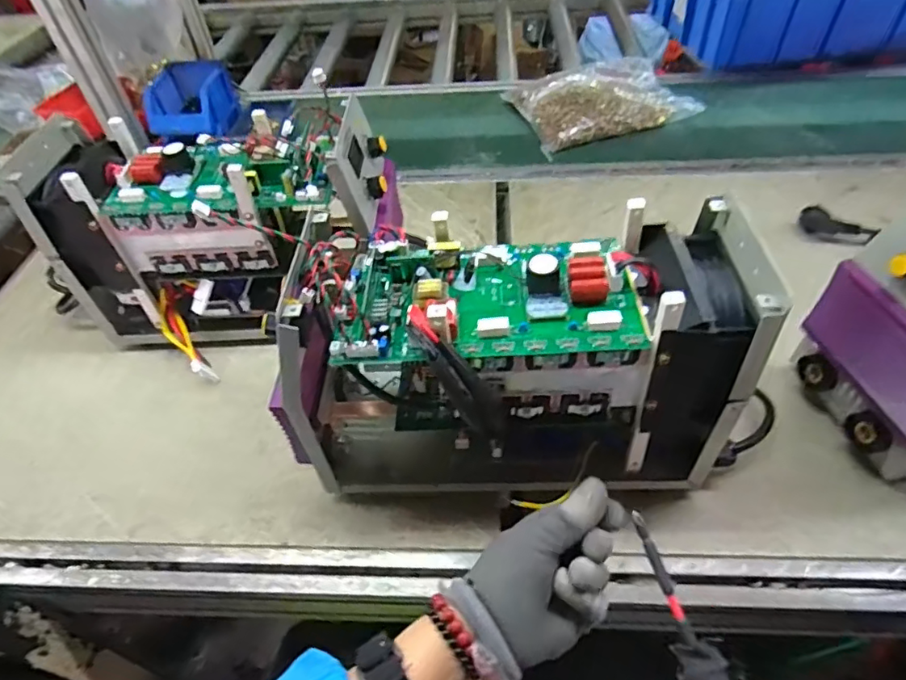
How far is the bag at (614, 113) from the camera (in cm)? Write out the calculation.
Endpoints: (542, 153), (704, 105)
Physical span ≈ 30.6 cm
Span in the image = √((704 − 542)² + (153 − 105)²) = 169 px
Focal length ≈ 540 px
Depth = focal length × physical span ÷ span in the image = 540 × 30.6 ÷ 169 = 97.8 cm
